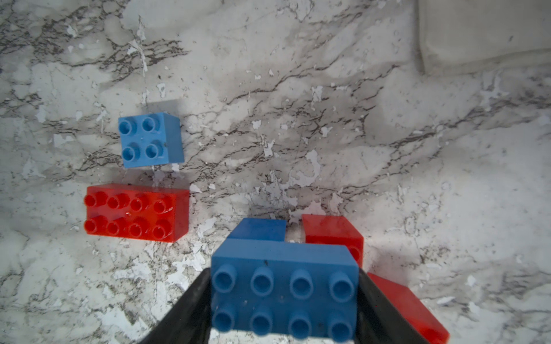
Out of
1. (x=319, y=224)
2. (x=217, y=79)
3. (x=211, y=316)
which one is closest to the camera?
(x=211, y=316)

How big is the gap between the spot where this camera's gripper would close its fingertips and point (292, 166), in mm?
72

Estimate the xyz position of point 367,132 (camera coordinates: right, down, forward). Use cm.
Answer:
(6.4, -2.6, 13.8)

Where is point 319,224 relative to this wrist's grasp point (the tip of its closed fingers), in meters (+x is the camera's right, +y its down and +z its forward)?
(0.026, -0.019, 0.027)

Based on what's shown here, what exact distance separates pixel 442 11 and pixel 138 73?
0.706 ft

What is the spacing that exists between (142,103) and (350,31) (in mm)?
160

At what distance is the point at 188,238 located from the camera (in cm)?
15.0

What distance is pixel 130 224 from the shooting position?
13.3cm

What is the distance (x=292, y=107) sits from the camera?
5.51 inches

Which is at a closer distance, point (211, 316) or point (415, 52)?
point (211, 316)

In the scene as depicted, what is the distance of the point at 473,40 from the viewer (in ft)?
0.404

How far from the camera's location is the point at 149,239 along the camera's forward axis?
0.432 ft

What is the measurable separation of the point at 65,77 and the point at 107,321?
0.185 meters

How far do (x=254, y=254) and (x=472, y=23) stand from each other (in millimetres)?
187

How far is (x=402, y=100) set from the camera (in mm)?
135

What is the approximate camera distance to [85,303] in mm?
158

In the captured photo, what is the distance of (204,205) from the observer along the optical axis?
0.148 m

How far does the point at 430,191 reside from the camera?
13.7 centimetres

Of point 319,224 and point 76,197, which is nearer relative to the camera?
point 319,224

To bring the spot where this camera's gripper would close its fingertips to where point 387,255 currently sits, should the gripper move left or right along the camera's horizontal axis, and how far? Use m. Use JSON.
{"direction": "right", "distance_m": 0.080}

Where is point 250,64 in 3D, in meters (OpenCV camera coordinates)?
(-0.019, -0.072, 0.140)

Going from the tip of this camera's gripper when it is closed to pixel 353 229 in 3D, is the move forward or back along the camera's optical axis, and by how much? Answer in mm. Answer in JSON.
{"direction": "forward", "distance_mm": 22}

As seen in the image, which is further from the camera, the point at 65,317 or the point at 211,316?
the point at 65,317

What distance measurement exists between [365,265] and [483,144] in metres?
0.114

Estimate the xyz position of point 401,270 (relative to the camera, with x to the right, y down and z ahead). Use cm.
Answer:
(9.1, 6.8, 14.1)

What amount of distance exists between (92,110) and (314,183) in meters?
0.179

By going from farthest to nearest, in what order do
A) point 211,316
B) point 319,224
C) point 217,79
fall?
point 217,79, point 319,224, point 211,316
